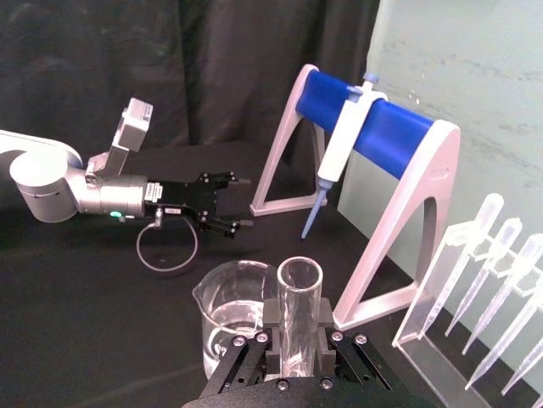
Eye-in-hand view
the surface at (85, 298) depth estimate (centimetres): 43.9
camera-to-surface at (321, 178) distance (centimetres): 43.8
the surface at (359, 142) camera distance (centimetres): 42.4
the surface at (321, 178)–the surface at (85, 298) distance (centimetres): 35.0
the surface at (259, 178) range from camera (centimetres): 77.3
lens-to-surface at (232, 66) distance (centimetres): 81.8
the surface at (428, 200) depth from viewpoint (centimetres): 38.0
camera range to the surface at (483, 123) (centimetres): 67.4
